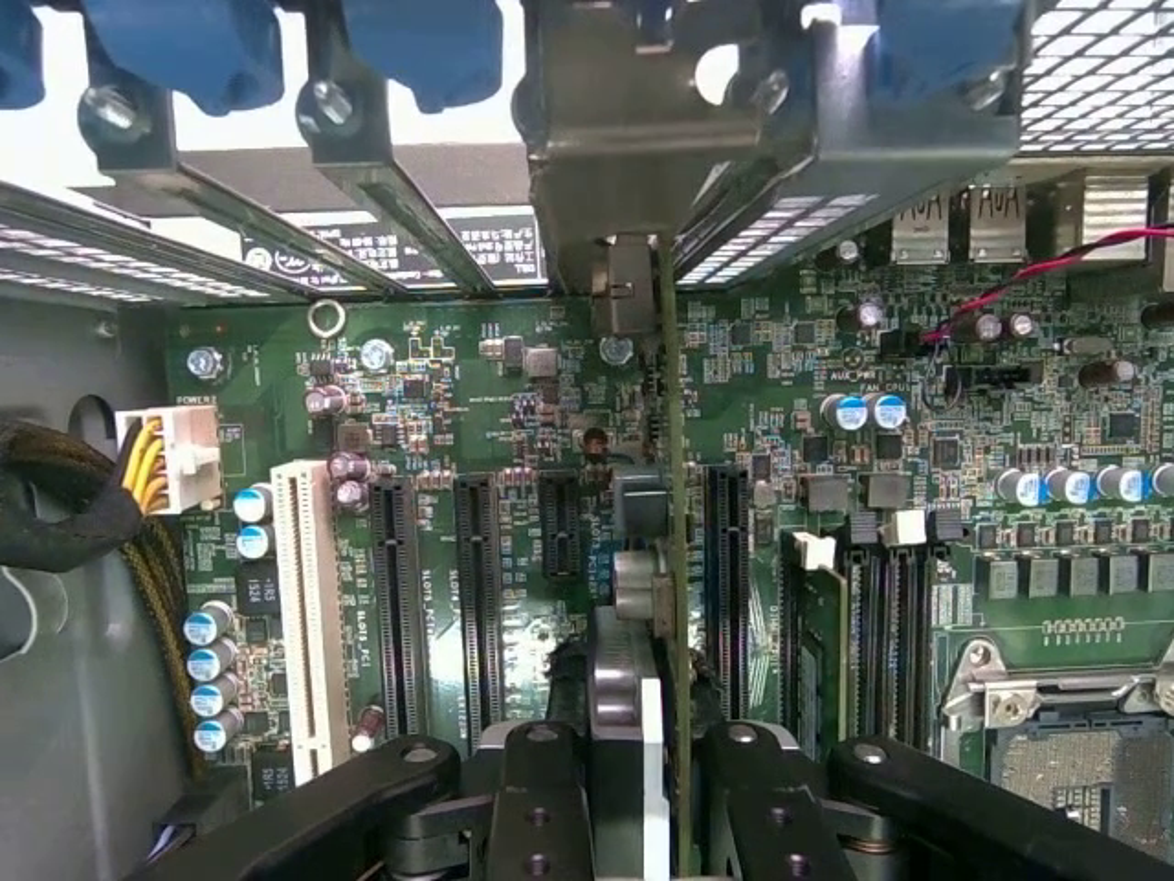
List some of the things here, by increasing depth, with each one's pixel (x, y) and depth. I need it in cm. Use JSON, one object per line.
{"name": "black cable bundle", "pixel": [103, 518], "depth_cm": 13.3}
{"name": "red wire", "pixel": [993, 294], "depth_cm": 14.9}
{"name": "white power connector", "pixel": [189, 434], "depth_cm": 16.1}
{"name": "green computer motherboard", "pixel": [963, 555], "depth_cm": 18.4}

